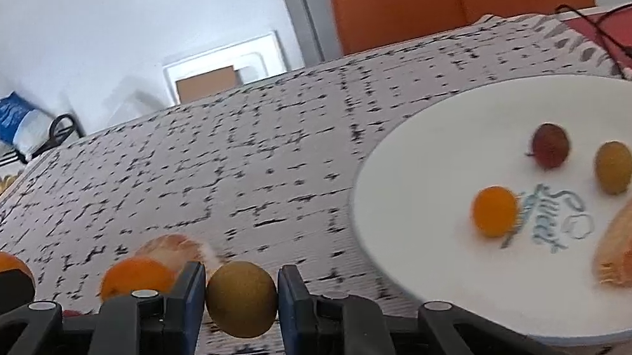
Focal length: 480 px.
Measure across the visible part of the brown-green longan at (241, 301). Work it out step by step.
Real size: about 2.1 cm
Edges: (241, 261), (241, 338)
Size in pixels = 338 - 261 = 77 px
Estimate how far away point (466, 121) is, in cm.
26.9
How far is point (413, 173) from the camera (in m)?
0.252
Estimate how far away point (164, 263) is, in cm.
27.2
